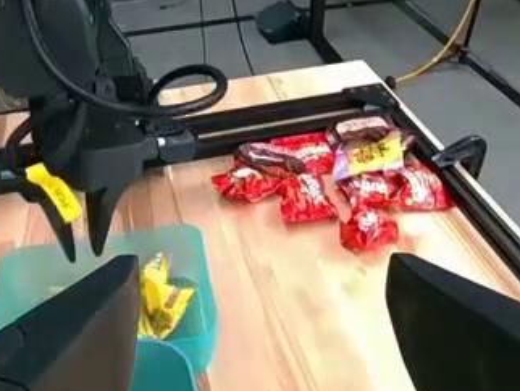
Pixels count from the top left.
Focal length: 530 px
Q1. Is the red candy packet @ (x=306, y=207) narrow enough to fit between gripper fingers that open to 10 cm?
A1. Yes

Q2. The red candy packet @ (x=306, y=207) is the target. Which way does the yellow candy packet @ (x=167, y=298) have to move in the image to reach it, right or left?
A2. Right

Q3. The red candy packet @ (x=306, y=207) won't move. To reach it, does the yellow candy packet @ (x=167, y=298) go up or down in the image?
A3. Up

